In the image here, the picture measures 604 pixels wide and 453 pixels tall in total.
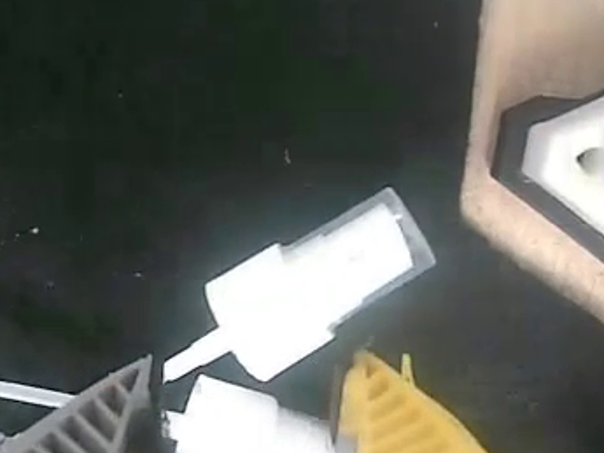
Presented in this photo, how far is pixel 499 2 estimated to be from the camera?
162 millimetres

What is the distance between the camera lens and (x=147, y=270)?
170mm

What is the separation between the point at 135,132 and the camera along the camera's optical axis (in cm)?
16.6

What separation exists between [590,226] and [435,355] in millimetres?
42

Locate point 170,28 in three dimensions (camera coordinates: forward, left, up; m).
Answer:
(0.163, 0.027, 0.040)

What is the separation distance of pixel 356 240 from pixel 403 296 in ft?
0.081

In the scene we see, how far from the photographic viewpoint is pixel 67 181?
6.61 inches

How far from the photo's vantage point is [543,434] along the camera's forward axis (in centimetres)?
17.8

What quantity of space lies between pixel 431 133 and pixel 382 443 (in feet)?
0.250

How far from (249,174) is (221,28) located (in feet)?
0.097

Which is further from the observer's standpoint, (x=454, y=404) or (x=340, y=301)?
(x=454, y=404)

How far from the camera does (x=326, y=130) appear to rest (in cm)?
16.5

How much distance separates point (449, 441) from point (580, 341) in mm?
79

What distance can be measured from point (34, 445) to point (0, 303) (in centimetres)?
7.8

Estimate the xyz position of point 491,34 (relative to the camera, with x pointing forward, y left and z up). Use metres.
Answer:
(0.162, -0.037, 0.038)

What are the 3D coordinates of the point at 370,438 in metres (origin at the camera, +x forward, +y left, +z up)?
(0.110, -0.009, -0.029)

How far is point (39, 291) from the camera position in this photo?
0.172 m

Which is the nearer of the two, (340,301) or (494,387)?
(340,301)

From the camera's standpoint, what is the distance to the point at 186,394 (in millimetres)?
173

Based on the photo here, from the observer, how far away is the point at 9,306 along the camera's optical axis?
0.565ft
